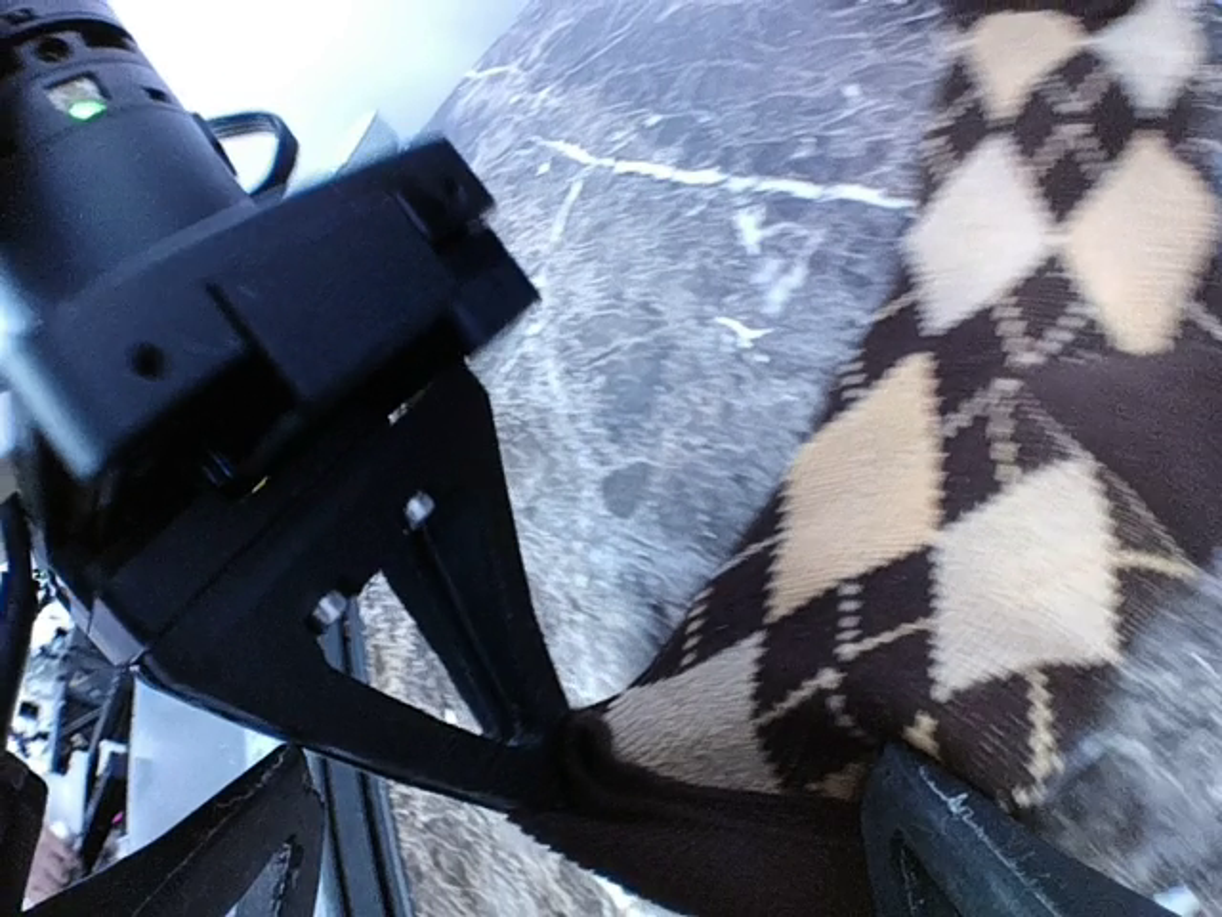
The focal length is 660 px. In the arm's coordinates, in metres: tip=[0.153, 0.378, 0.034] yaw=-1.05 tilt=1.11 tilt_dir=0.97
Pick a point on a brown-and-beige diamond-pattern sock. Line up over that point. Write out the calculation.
Brown-and-beige diamond-pattern sock: pixel (951, 568)
Going straight down, the gripper lands at: (676, 789)
Error right in the image ≈ 0.054 m
Error up in the image ≈ 0.030 m
Image right, in the arm's axes = (cos(yaw), sin(yaw)) = (cos(-1.05), sin(-1.05)) = (0.498, -0.867)
Image up, in the arm's axes = (-sin(yaw), cos(yaw)) = (0.867, 0.498)
Move = error right × image right + error up × image up = 0.054 × (0.498, -0.867) + 0.030 × (0.867, 0.498) = (0.053, -0.032) m
Goal = tip + move = (0.153, 0.378) + (0.053, -0.032) = (0.206, 0.346) m
Distance to move = √(0.053² + (-0.032)²) = 0.062 m
Lined up already (within 0.02 m)? 0.062 ≥ 0.02, so no
